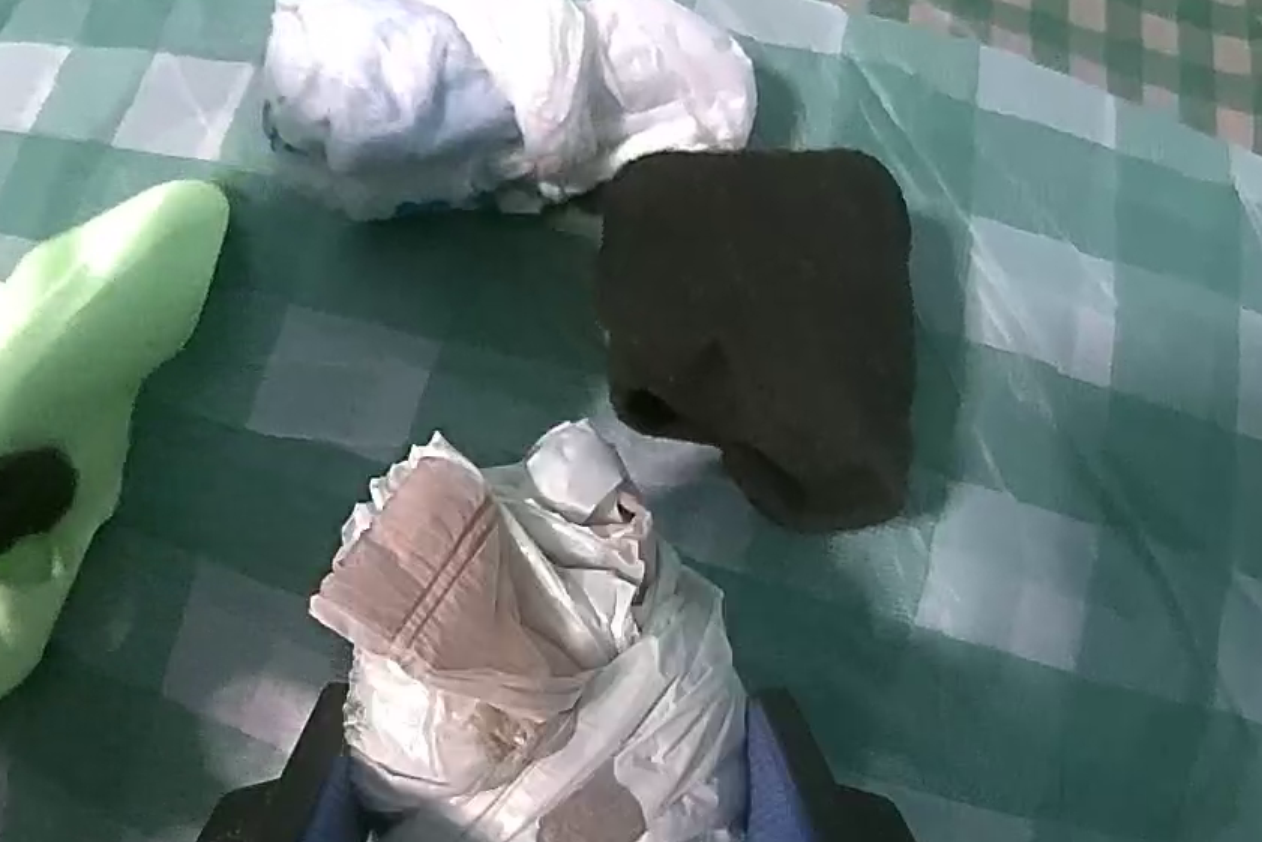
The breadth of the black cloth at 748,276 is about 0.047 m.
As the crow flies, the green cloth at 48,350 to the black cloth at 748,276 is 0.133 m.
